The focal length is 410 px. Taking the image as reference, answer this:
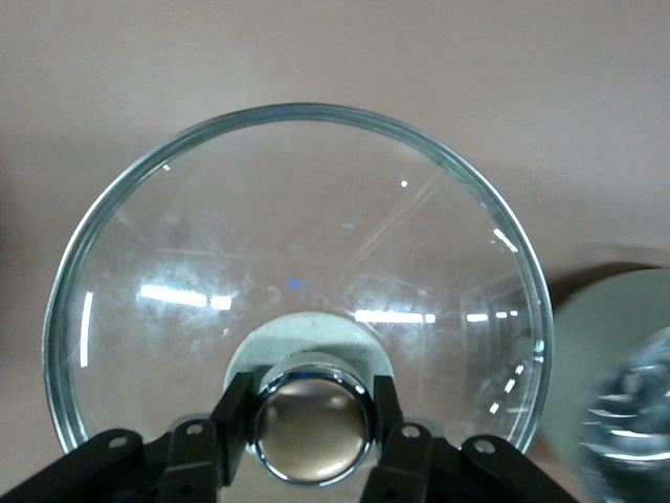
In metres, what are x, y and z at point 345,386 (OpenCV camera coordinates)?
(0.003, 0.046, 0.143)

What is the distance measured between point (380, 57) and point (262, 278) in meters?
0.292

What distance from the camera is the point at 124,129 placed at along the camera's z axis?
0.451 m

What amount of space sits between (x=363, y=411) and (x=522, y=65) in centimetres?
39.9

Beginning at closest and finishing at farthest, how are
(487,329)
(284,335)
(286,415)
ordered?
(286,415) < (284,335) < (487,329)

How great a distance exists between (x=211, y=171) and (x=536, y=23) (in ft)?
1.196

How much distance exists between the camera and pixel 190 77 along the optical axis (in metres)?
0.431

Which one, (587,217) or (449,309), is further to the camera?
(587,217)

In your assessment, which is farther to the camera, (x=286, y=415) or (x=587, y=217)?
(x=587, y=217)

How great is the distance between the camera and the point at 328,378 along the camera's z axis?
0.143 metres

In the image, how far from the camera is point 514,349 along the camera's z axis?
229 millimetres

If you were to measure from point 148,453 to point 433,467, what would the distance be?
78mm

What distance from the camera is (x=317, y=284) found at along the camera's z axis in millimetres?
233

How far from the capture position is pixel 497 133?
0.421 m

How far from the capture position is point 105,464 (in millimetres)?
98

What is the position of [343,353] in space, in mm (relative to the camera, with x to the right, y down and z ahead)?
(2, 42, 175)

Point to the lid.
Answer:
(292, 241)

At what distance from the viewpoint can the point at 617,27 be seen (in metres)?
0.389
